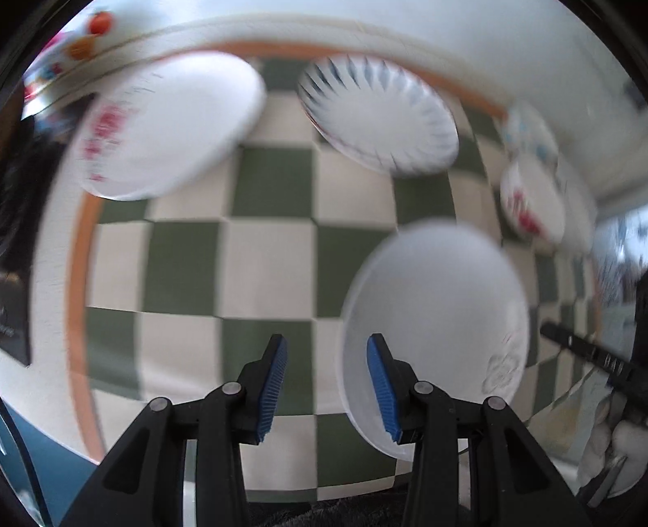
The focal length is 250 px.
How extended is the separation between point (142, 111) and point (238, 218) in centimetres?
21.0

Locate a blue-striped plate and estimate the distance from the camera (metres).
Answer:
(380, 115), 0.258 metres

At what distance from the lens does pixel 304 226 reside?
211 mm

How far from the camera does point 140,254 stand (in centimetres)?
18.3

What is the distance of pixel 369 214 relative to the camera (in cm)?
22.2

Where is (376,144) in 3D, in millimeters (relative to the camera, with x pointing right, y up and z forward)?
(55, 127, 245)

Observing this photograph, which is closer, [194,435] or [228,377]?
[194,435]

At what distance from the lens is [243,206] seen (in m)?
0.207

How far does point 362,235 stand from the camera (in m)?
0.217

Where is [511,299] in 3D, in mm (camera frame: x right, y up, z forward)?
(185, -34, 197)

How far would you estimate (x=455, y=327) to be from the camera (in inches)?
8.34

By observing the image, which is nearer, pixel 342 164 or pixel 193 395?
pixel 193 395

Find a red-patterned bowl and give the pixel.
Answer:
[533,200]

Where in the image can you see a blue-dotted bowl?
(528, 127)

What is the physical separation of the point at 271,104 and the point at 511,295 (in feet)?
1.064

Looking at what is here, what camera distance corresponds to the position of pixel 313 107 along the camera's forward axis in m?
0.235

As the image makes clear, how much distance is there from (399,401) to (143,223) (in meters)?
0.240

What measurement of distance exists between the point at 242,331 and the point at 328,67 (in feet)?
0.988

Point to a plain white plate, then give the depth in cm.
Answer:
(438, 319), 21.1 cm

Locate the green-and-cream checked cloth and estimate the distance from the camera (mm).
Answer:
[265, 266], 198 mm

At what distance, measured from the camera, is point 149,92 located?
0.198m

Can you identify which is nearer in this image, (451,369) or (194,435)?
(194,435)
